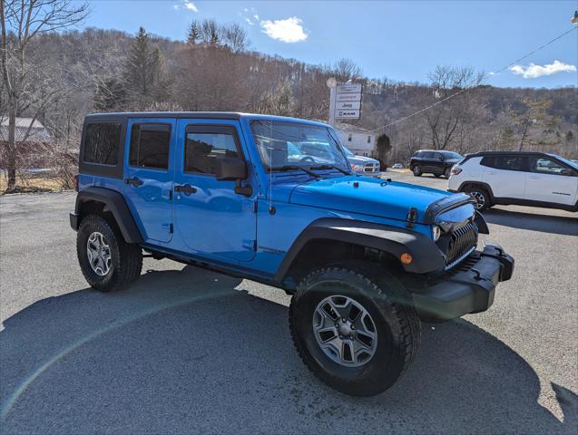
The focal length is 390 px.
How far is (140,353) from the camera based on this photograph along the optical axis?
3.07 m

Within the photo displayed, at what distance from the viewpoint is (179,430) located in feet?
7.43

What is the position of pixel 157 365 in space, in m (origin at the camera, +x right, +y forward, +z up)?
(-0.99, 2.92, -1.12)

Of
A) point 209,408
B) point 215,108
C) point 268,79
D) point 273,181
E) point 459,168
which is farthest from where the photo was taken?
point 268,79

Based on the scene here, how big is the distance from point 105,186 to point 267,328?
7.80ft

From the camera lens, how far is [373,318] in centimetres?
246

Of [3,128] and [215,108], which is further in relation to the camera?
[215,108]

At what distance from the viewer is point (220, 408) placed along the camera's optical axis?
2455mm

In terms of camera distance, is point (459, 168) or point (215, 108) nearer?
point (459, 168)

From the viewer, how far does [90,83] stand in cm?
1709

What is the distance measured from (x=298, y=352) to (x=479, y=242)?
1.97 meters

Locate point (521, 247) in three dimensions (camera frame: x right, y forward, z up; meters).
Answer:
(4.07, 6.79, -0.53)

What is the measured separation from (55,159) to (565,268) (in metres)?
15.4

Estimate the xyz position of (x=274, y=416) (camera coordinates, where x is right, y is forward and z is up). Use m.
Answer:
(-0.09, 2.40, -1.23)

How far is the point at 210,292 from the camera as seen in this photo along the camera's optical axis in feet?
14.4

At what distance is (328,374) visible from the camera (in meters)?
2.64

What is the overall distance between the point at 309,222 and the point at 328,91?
6143cm

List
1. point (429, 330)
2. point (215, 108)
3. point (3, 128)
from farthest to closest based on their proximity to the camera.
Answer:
point (215, 108), point (3, 128), point (429, 330)

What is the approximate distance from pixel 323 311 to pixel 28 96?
18.5 m

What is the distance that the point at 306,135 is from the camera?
3715mm

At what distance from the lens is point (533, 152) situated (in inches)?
376

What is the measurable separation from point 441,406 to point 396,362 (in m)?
0.48

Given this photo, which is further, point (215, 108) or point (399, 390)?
point (215, 108)
